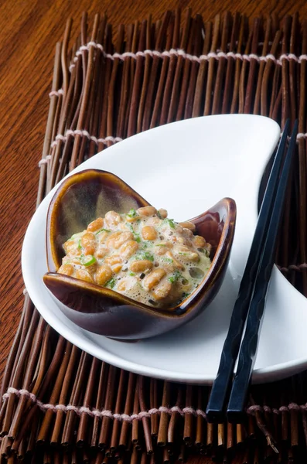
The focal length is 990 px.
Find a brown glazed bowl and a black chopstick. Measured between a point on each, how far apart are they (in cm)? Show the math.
Brown glazed bowl: pixel (107, 301), depth ≈ 53.8 cm
Black chopstick: pixel (260, 295), depth ≈ 56.0 cm
Offset in the image plane ≈ 8.5 cm
Depth offset = 56.0 − 53.8 = 2.2 cm
Distance = √(offset in the image plane² + depth offset²) = √(8.5² + 2.2²) = 8.8 cm
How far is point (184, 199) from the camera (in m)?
0.664
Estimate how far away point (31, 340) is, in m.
0.616
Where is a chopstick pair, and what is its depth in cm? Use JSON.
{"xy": [250, 296], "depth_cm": 56.7}
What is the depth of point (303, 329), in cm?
56.9
